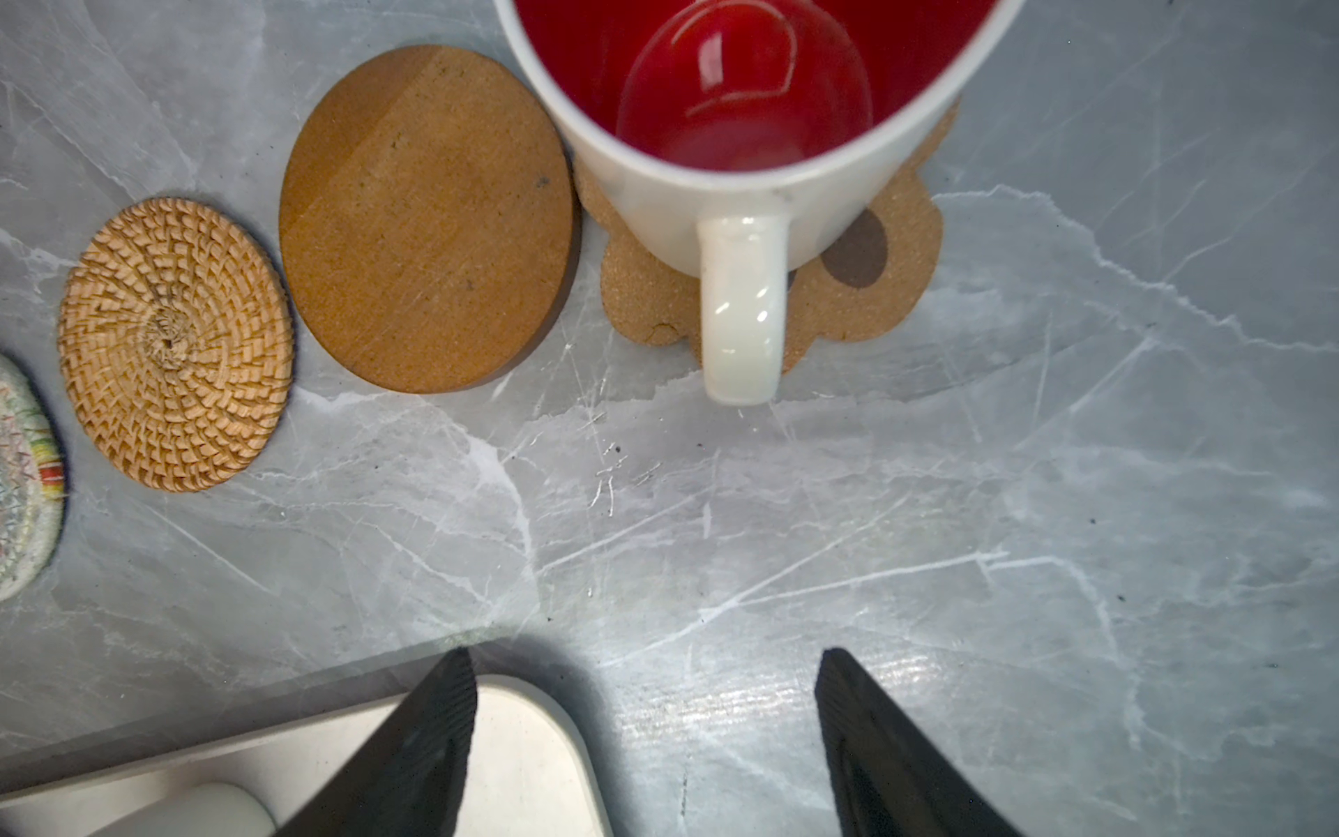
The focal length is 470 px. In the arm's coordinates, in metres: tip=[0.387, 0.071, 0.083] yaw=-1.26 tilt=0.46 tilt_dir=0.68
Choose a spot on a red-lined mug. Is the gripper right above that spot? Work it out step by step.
Red-lined mug: pixel (741, 117)
Where the gripper would land: (684, 551)
Gap right in the image ≈ 0.018 m
Gap up in the image ≈ 0.133 m
Image right, in the arm's axes = (cos(yaw), sin(yaw)) = (cos(-1.26), sin(-1.26)) = (0.306, -0.952)
Image up, in the arm's axes = (-sin(yaw), cos(yaw)) = (0.952, 0.306)
Move = gap right × image right + gap up × image up = 0.018 × (0.306, -0.952) + 0.133 × (0.952, 0.306) = (0.132, 0.024) m
Target = tip + move = (0.387, 0.071) + (0.132, 0.024) = (0.519, 0.095) m
Length of the move = √(0.132² + 0.024²) = 0.134 m
Lined up (within 0.02 m)? 0.134 ≥ 0.02, so no
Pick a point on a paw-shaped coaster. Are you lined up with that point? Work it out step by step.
Paw-shaped coaster: pixel (858, 289)
Where the gripper would land: (684, 551)
Gap right in the image ≈ 0.054 m
Gap up in the image ≈ 0.082 m
Image right, in the arm's axes = (cos(yaw), sin(yaw)) = (cos(-1.26), sin(-1.26)) = (0.306, -0.952)
Image up, in the arm's axes = (-sin(yaw), cos(yaw)) = (0.952, 0.306)
Move = gap right × image right + gap up × image up = 0.054 × (0.306, -0.952) + 0.082 × (0.952, 0.306) = (0.095, -0.026) m
Target = tip + move = (0.387, 0.071) + (0.095, -0.026) = (0.482, 0.045) m
Length of the move = √(0.095² + (-0.026)²) = 0.098 m
Lined up (within 0.02 m)? 0.098 ≥ 0.02, so no
